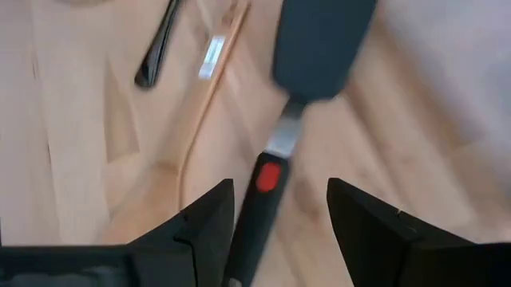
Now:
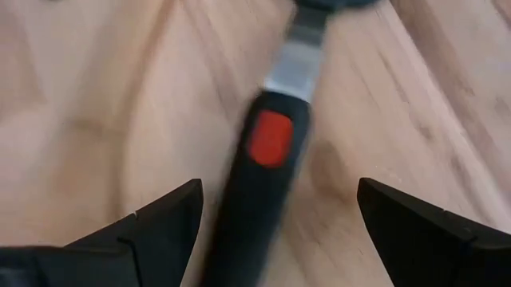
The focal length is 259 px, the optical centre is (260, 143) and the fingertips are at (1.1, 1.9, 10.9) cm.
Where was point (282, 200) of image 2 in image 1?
[276, 211]
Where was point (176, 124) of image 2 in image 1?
[215, 167]
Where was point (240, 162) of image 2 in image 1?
[250, 193]
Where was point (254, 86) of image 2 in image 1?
[261, 145]
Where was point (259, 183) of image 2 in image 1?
[263, 201]
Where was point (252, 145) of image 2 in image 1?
[259, 181]
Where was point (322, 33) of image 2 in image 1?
[300, 117]
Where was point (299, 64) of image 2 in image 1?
[286, 135]
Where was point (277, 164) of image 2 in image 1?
[272, 191]
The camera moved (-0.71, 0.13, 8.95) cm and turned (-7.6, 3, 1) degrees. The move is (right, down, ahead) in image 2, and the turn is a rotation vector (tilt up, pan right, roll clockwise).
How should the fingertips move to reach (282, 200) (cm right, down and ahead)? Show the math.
Same point in image 1: (276, 211)
Lens distortion: small
Without the rotation = (276, 211) rotated by (7.6, -3, -1) degrees = (263, 175)
Disparity in y = 175 - 200 = -25 px
Pixels from centre = 175 - 143 = 32 px
Depth = (focal length × move down - pixels from centre × move ahead) / disparity = (259 × 0.13 - 32 × 8.95) / (-25) = (33.67 - 286.4) / (-25) = -252.73 / (-25) = 10.1 cm
Right of the camera = (x - centre x) × depth / focal length = (282 - 260) × 10.1 / 259 = 0.9 cm
Down from the camera = (y - centre y) × depth / focal length = (200 - 143) × 10.1 / 259 = 2.2 cm
From the fingertips = (right, down, depth) - fingertips = (0.9, 2.2, 10.1) - (1.1, 1.9, 10.9) = (-0.2, 0.3, -0.8) cm
Is that point where the fingertips would close? yes
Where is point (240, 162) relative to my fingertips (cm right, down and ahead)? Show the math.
Same point in image 1: (250, 193)
Lens distortion: small
Without the rotation = (250, 193) rotated by (7.6, -3, -1) degrees = (237, 158)
Disparity in y = 158 - 162 = -4 px, too small to triangulate
Depth by eye ≈ 9.8 cm
Right of the camera = (x - centre x) × depth / focal length = (240 - 260) × 9.8 / 259 = -0.8 cm
Down from the camera = (y - centre y) × depth / focal length = (162 - 143) × 9.8 / 259 = 0.7 cm
From the fingertips = (right, down, depth) - fingertips = (-0.8, 0.7, 9.8) - (1.1, 1.9, 10.9) = (-1.9, -1.2, -1.1) cm
Is that point where the fingertips would close? maybe
